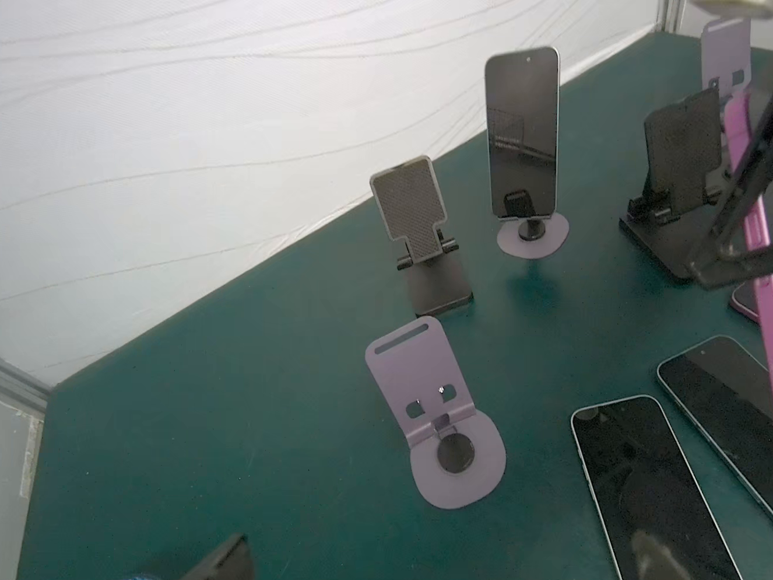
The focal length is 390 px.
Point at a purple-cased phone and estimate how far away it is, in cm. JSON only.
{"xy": [766, 285], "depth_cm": 14.5}
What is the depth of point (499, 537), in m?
0.30
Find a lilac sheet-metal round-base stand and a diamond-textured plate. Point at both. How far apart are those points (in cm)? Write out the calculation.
Lilac sheet-metal round-base stand: at (459, 456), depth: about 33.9 cm
Diamond-textured plate: at (404, 188), depth: about 41.5 cm
Offset across the image: about 24.9 cm
Depth offset = 41.5 - 33.9 = 7.6 cm
Distance = sqrt(offset across the image^2 + depth offset^2) = sqrt(24.9^2 + 7.6^2) = 26.0 cm
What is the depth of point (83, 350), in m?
0.57
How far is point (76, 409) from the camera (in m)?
0.52
